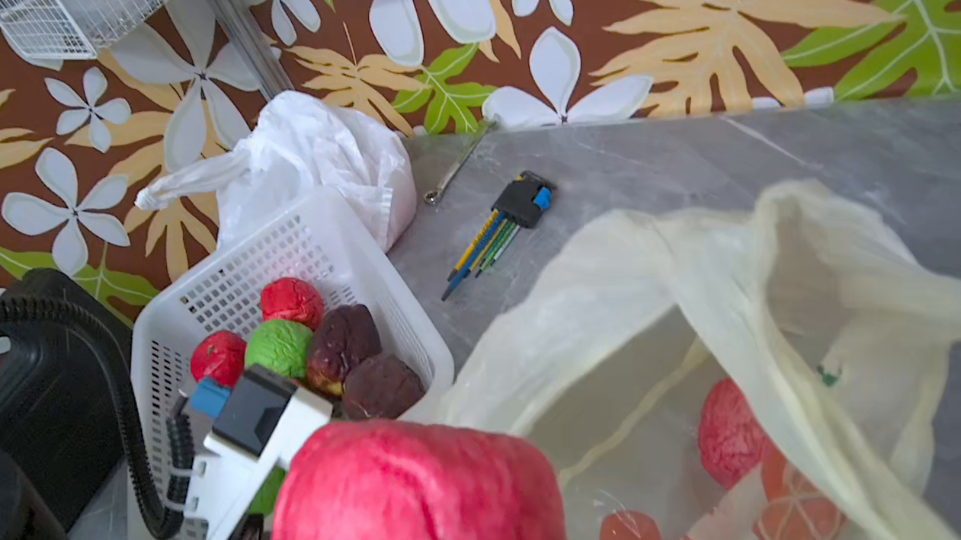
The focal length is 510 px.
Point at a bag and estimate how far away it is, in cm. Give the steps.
Location: (314, 145)
Edge pixels: (187, 167), (411, 173)
Span in the image = √((411 - 187)² + (173 - 167)²) = 224 px
Real span ≈ 24.8 cm
Depth = focal length · real span / span in the image = 510 · 24.8 / 224 = 56.5 cm
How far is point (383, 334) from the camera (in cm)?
53.0
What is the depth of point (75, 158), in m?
0.662
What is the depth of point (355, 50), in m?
0.764
